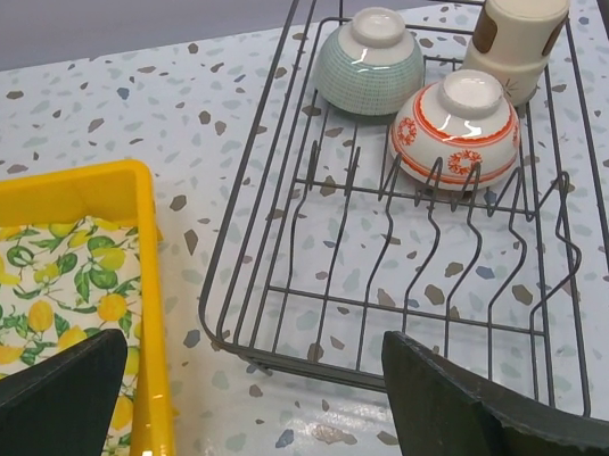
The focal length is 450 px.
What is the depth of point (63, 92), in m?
0.492
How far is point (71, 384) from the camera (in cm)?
10.8
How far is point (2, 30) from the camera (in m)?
0.507
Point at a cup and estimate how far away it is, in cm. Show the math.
Position in the image: (518, 33)
Endpoints: (477, 21), (548, 53)
Size in the image = sqrt((548 - 477)^2 + (53 - 21)^2) = 78 px
Actual size: about 6.8 cm
Distance = focal length * actual size / size in the image = 450 * 6.8 / 78 = 39.2 cm
